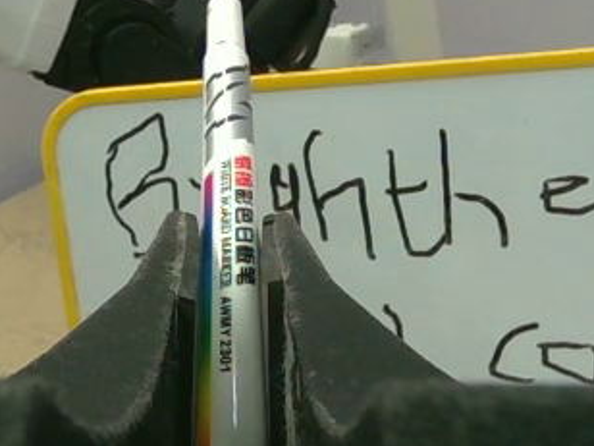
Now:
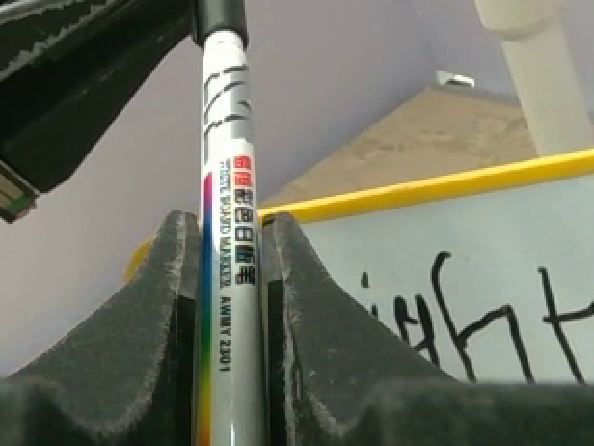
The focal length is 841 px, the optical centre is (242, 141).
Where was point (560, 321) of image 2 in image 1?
[398, 193]
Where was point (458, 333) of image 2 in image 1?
[318, 197]
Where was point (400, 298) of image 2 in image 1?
[276, 165]
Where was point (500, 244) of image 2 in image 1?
[361, 128]
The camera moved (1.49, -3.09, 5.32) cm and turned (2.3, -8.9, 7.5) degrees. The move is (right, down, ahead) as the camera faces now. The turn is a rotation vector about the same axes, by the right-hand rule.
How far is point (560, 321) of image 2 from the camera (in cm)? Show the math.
Same point in image 1: (398, 193)
Lens distortion: small
With the camera's turn undone = (398, 193) rotated by (-2.3, 8.9, -7.5) degrees = (547, 199)
Disparity in y = 199 - 321 = -122 px
Pixels from centre = 199 - 141 = 58 px
Depth = (focal length * move down - pixels from centre * move ahead) / disparity = (841 * (-3.09) - 58 * 5.32) / (-122) = (-2598.69 - 308.56) / (-122) = -2907.25 / (-122) = 23.8 cm
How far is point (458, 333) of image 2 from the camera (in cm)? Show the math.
Same point in image 1: (318, 197)
Lens distortion: small
With the camera's turn undone = (318, 197) rotated by (-2.3, 8.9, -7.5) degrees = (462, 214)
Disparity in y = 214 - 333 = -119 px
Pixels from centre = 214 - 141 = 73 px
Depth = (focal length * move down - pixels from centre * move ahead) / disparity = (841 * (-3.09) - 73 * 5.32) / (-119) = (-2598.69 - 388.36) / (-119) = -2987.05 / (-119) = 25.1 cm
